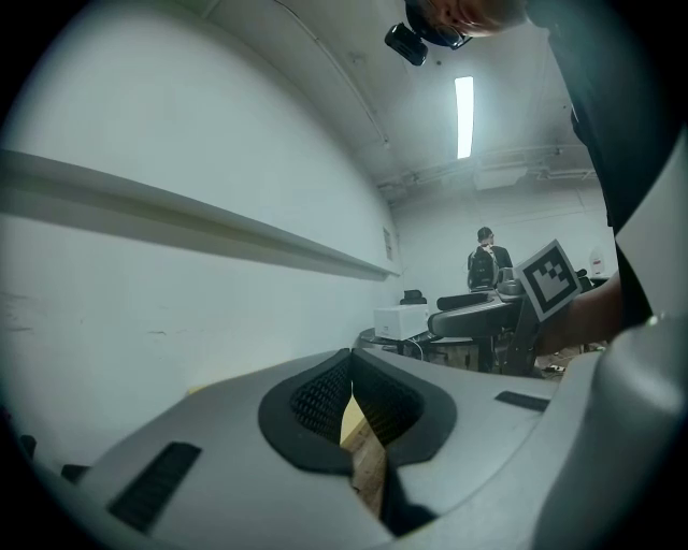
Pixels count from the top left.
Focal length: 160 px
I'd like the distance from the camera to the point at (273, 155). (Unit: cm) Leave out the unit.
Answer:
76.8
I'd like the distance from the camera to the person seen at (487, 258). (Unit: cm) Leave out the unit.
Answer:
149.6
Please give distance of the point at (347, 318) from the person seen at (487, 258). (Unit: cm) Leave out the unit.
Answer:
169.6
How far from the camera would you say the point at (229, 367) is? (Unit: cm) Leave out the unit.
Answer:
59.5
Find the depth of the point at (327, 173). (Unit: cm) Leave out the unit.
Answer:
124.8
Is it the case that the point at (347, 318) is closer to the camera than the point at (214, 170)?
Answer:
No.
